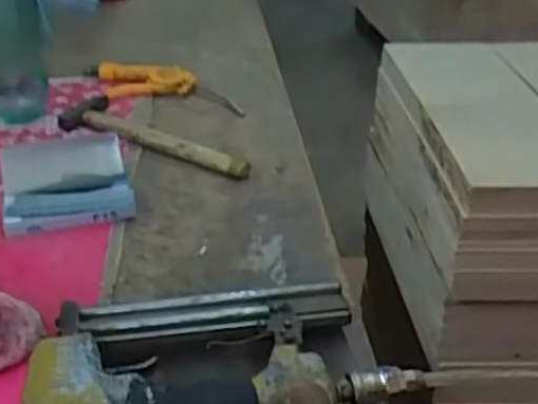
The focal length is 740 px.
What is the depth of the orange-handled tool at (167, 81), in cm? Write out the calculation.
Edge pixels: (83, 71), (240, 107)
Actual span across the view ≈ 20.4 cm
Apparent span = √((240 - 83)² + (107 - 71)²) = 161 px
Distance from the camera = focal length × actual span / apparent span = 740 × 20.4 / 161 = 93.8 cm
